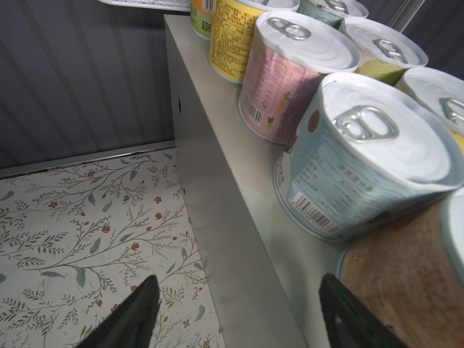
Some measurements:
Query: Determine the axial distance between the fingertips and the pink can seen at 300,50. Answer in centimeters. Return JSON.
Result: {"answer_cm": 8.3}
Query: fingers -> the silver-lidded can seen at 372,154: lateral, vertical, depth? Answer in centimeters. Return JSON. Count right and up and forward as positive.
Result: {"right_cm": 5.7, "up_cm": 5.7, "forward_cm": 1.5}
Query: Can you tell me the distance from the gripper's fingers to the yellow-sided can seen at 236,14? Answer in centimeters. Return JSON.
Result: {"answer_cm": 17.7}
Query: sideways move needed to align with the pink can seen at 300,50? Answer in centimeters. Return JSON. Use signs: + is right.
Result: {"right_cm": 4.1}
